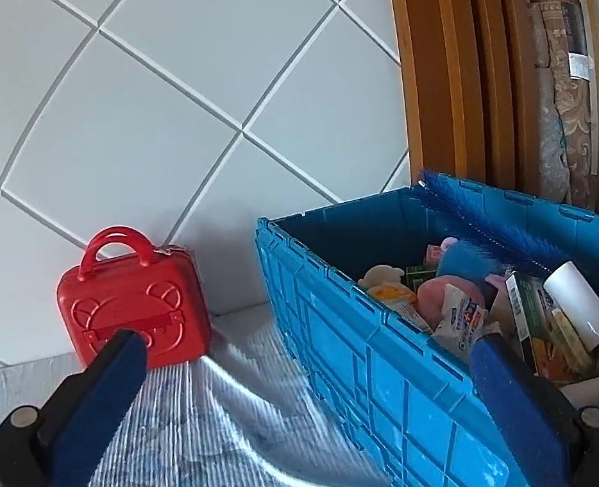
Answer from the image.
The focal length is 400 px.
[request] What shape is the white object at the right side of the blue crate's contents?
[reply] The white object is cylindrical.
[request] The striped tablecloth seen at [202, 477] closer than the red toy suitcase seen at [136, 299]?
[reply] Yes.
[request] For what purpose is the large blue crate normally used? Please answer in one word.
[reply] Storage
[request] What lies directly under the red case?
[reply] A pale striped cloth
